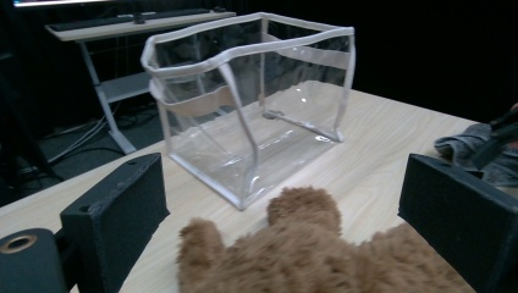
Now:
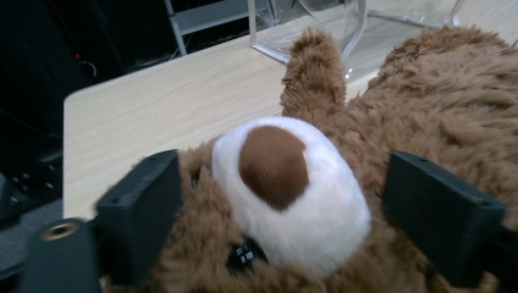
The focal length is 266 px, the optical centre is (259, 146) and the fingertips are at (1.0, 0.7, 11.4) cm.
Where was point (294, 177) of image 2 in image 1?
out of view
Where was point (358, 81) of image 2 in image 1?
[262, 198]
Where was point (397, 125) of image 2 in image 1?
out of view
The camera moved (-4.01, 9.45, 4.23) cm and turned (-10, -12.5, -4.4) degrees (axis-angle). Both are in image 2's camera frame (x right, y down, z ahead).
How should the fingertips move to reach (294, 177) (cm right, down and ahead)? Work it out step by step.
Match in image 1: out of view, so can't triangulate
Estimated depth ≈ 8.7 cm
Right of the camera = (x - centre x) × depth / focal length = (294 - 259) × 8.7 / 266 = 1.1 cm
Down from the camera = (y - centre y) × depth / focal length = (177 - 146) × 8.7 / 266 = 1.0 cm
Offset = (right, down, depth) - fingertips = (1.1, 1.0, 8.7) - (1.0, 0.7, 11.4) = (0.1, 0.3, -2.7) cm
Between the fingers? maybe
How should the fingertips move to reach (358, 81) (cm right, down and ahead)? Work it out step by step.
Match in image 1: (262, 198)
Lens distortion: small
With the camera's turn undone = (262, 198) rotated by (10, 12.5, 4.4) degrees = (318, 154)
Disparity in y = 154 - 81 = 73 px
Pixels from centre = 154 - 146 = 8 px
Depth = (focal length × move down - pixels from centre × move ahead) / disparity = (266 × 9.45 - 8 × 4.23) / 73 = (2513.7 - 33.84) / 73 = 2479.86 / 73 = 34.0 cm
Right of the camera ≈ 12.8 cm
Down from the camera ≈ -8.4 cm
Offset = (right, down, depth) - fingertips = (12.8, -8.4, 34.0) - (1.0, 0.7, 11.4) = (11.8, -9.1, 22.6) cm
Between the fingers? no
